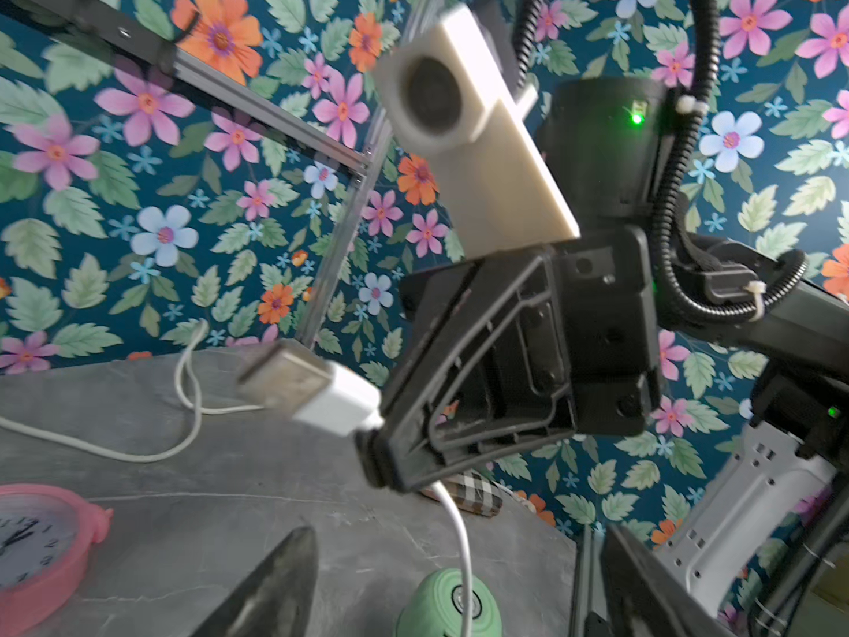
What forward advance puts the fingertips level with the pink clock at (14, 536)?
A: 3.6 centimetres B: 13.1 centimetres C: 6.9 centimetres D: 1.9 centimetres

B

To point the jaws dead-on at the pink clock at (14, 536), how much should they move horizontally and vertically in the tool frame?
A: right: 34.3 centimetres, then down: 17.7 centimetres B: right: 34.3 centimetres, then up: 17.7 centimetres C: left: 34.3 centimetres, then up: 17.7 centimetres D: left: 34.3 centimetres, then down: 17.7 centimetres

D

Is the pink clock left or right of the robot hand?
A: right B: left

B

